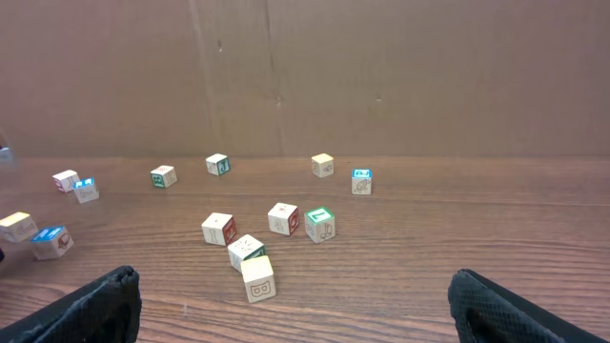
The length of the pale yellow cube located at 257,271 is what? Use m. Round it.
0.04 meters
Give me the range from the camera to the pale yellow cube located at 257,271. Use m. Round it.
0.31 meters
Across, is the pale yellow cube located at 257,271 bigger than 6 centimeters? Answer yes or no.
No
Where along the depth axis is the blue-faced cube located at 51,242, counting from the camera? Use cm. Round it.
39 centimeters
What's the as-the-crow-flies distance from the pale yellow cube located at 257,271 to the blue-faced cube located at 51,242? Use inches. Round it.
11 inches
